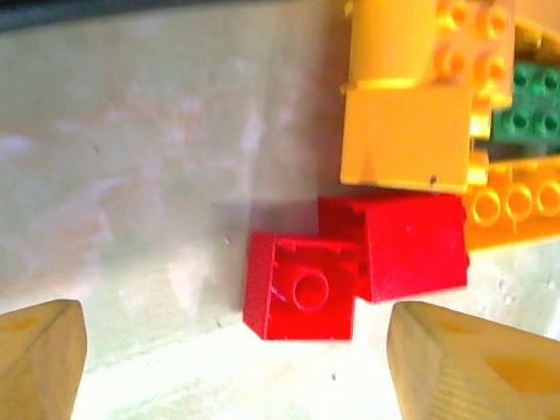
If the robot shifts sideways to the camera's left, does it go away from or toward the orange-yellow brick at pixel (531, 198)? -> Away from.
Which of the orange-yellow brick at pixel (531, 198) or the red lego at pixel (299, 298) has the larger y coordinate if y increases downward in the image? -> The red lego.
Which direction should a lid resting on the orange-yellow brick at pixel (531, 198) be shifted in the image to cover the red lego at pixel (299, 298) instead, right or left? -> Left.
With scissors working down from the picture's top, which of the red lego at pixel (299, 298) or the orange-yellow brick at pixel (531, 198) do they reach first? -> The orange-yellow brick.
